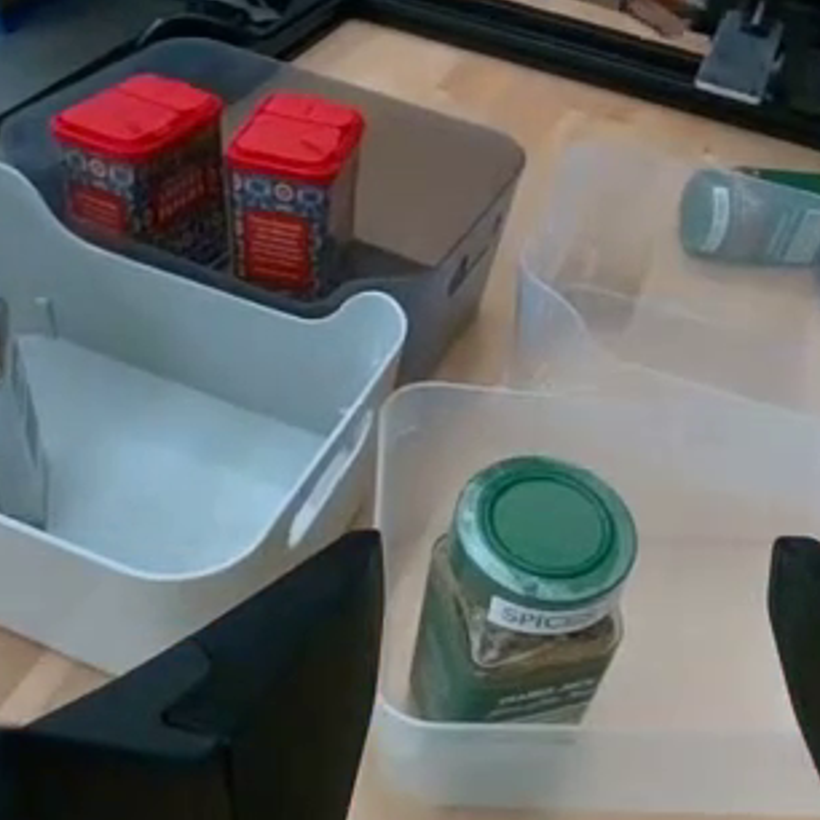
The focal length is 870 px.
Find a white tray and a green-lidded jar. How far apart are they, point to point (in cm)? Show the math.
White tray: pixel (188, 513), depth ≈ 32.5 cm
Green-lidded jar: pixel (537, 590), depth ≈ 19.4 cm
Difference across the image ≈ 12.1 cm
Depth difference = 32.5 - 19.4 = 13.1 cm
Straight-line distance = sqrt(difference across the image^2 + depth difference^2) = sqrt(12.1^2 + 13.1^2) = 17.8 cm
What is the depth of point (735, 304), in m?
0.479
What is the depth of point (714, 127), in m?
0.643
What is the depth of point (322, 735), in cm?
8.0
